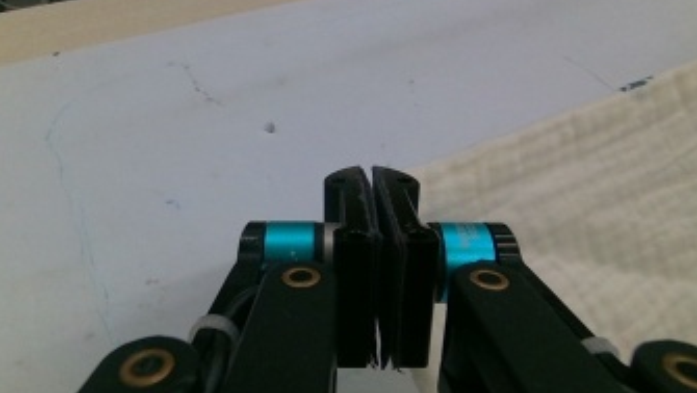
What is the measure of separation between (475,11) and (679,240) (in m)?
0.178

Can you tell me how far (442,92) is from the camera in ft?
0.811

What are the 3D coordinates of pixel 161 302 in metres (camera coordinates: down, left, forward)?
(0.038, 0.067, 0.159)

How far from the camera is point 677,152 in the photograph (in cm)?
24.5

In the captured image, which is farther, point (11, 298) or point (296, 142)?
point (296, 142)

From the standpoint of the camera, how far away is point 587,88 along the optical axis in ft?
0.872

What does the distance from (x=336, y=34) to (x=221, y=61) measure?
0.071 metres

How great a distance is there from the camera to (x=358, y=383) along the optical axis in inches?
6.08

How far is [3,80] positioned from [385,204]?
22.0 centimetres

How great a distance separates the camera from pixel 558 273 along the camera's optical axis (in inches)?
7.57

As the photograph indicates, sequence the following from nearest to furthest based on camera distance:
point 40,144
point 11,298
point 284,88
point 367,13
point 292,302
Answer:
point 292,302 → point 11,298 → point 40,144 → point 284,88 → point 367,13

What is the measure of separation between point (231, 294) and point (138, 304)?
103 millimetres

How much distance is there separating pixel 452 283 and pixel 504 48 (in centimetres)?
24.4

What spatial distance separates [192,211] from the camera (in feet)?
0.600

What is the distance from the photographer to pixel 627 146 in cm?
24.2

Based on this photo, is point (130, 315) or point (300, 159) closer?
point (130, 315)

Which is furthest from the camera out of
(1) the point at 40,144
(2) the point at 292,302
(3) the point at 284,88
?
(3) the point at 284,88

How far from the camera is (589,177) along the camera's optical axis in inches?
8.89

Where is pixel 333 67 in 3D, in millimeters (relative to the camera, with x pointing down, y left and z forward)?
(-72, 8, 248)

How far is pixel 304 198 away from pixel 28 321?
0.110 meters

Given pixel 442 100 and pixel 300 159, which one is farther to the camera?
pixel 442 100

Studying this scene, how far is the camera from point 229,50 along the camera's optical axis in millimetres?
244

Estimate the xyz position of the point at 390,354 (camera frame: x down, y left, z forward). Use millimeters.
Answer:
(29, -8, 84)
